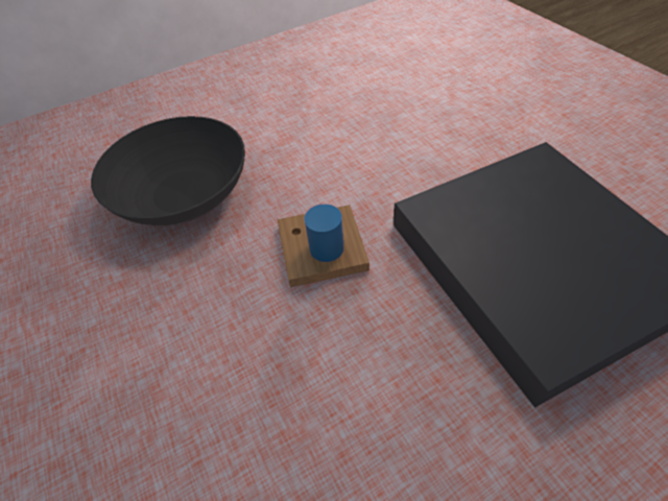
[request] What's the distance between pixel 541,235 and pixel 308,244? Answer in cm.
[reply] approx. 25.5 centimeters
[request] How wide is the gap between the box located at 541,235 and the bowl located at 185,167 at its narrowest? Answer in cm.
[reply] approx. 19.3 centimeters
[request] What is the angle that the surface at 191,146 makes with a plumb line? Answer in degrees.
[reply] approx. 47°
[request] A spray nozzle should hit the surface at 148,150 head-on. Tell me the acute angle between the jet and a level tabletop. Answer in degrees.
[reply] approx. 39°
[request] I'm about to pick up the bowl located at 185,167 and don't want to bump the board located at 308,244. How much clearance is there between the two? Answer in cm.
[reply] approx. 6.7 centimeters
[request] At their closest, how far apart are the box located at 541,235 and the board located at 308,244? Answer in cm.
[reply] approx. 4.5 centimeters
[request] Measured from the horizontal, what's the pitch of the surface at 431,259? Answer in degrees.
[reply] approx. 89°
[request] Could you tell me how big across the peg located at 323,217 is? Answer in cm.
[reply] approx. 4.0 centimeters
